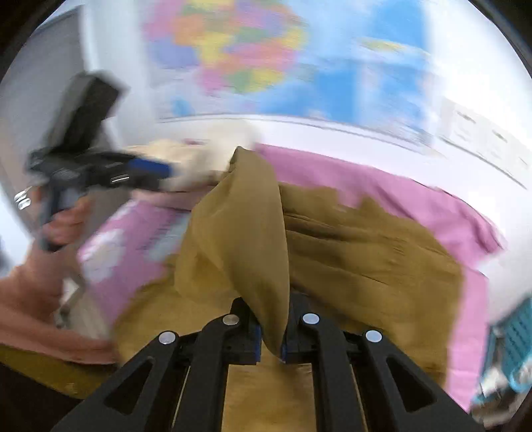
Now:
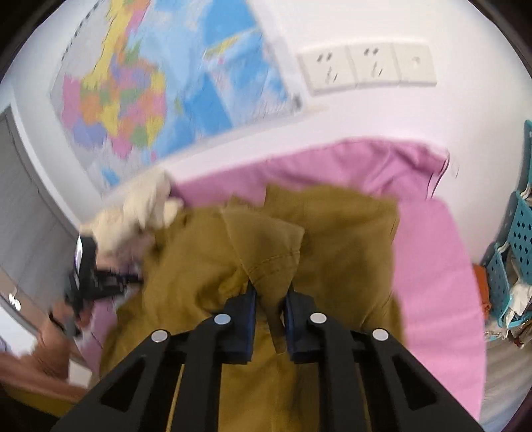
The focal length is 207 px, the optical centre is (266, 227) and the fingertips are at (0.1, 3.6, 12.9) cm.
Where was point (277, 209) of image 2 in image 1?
[378, 228]
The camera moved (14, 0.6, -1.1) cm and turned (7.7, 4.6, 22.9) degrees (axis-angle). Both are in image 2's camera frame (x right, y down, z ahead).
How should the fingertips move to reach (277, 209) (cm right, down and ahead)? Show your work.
Same point in image 1: (378, 228)
Lens distortion: too large to triangulate
Estimated depth ≈ 34.7 cm
Right of the camera = (x - centre x) × depth / focal length = (277 - 266) × 34.7 / 207 = 1.8 cm
Down from the camera = (y - centre y) × depth / focal length = (209 - 227) × 34.7 / 207 = -3.0 cm
Offset = (right, down, depth) - fingertips = (1.8, -3.0, 34.7) - (0.1, 3.6, 12.9) = (1.7, -6.6, 21.8) cm
Between the fingers? no
